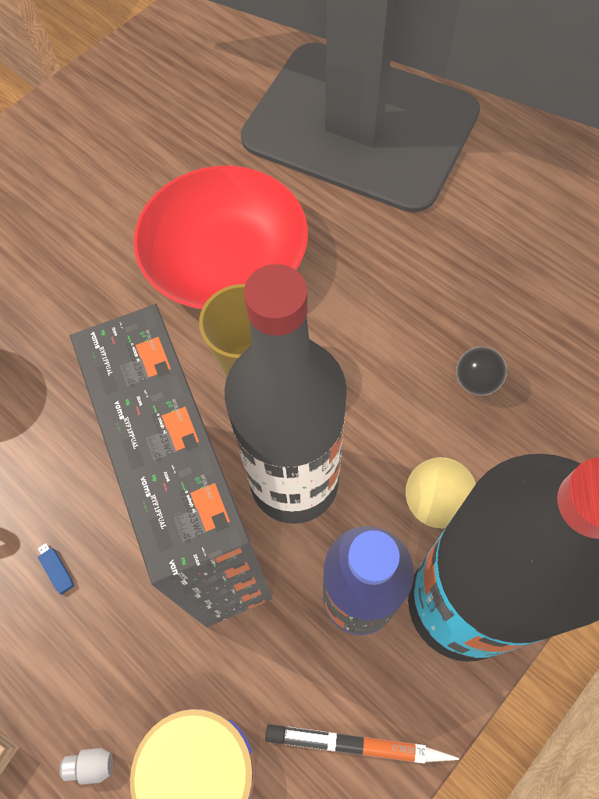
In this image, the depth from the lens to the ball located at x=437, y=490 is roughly 55.4 cm.
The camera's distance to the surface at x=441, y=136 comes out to 75.2 cm.
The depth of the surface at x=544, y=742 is 134.9 cm.
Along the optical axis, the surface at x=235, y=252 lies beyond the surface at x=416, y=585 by 17.7 cm.
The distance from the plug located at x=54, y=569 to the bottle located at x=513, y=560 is 39.5 cm.
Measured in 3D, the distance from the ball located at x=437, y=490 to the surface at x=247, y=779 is 24.5 cm.
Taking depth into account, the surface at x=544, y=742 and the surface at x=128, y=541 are 109.4 cm apart.
